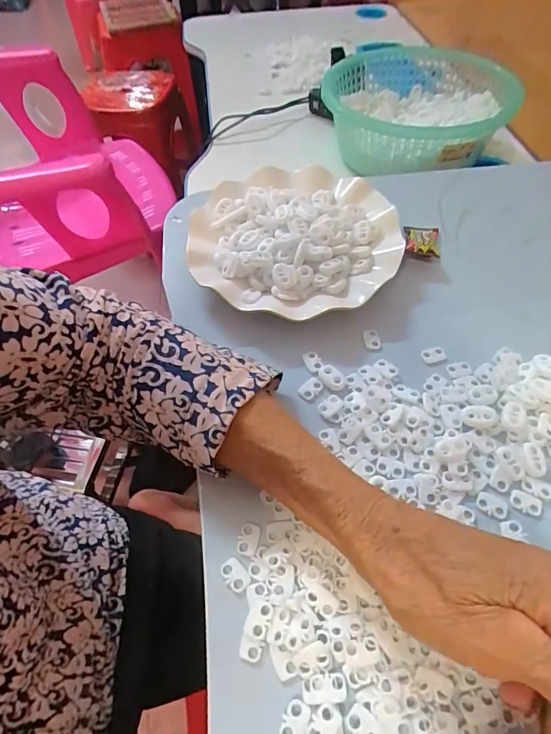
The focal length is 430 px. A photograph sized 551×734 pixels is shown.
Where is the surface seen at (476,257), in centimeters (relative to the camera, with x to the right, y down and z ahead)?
(18.4, -10.0, 39.2)

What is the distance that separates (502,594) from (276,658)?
12.4 cm

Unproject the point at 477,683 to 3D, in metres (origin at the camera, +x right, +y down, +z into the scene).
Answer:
(0.102, 0.160, 0.217)

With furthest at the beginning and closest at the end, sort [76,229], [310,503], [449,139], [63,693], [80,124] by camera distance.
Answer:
[80,124]
[76,229]
[449,139]
[63,693]
[310,503]

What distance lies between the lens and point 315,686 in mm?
216

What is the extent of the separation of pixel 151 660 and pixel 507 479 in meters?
0.40

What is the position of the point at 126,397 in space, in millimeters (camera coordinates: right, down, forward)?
(-94, 19, 272)

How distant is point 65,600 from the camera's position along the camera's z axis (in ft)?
1.04

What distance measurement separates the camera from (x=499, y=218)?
0.42 metres

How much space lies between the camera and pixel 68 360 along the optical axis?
253 mm

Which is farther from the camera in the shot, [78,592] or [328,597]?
[78,592]

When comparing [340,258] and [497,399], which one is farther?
[340,258]

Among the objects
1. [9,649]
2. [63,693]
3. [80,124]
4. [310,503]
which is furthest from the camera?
[80,124]

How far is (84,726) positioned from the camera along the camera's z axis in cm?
29.4

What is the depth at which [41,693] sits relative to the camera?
0.29 meters

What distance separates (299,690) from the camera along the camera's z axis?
8.58 inches

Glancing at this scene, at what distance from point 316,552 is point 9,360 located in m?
0.20

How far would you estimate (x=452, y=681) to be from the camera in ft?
0.70

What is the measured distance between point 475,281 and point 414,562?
27.8 centimetres

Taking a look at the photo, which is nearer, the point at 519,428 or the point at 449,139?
the point at 519,428

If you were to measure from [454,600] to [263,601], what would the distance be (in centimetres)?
11.2

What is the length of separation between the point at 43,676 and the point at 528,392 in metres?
0.39

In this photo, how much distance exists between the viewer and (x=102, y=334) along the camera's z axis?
0.27 metres
